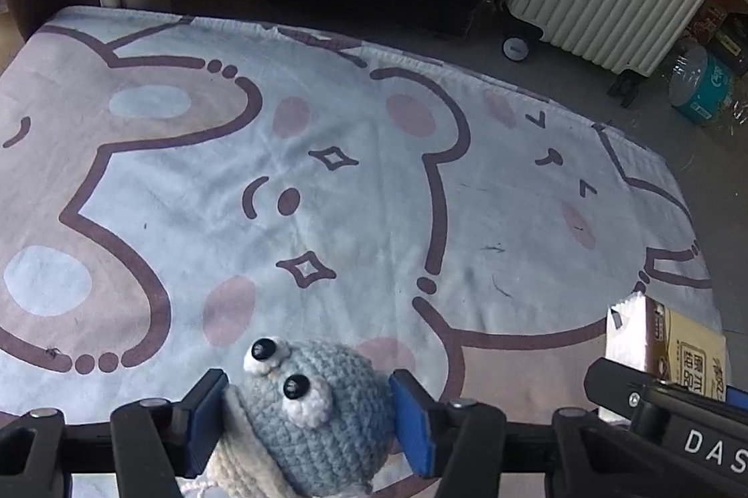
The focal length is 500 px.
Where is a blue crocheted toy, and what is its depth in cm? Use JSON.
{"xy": [311, 423], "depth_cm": 12.1}
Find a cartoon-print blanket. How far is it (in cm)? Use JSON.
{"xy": [177, 192], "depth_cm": 33.2}
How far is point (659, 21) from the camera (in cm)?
67.2
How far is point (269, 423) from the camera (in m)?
0.125
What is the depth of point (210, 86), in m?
0.390
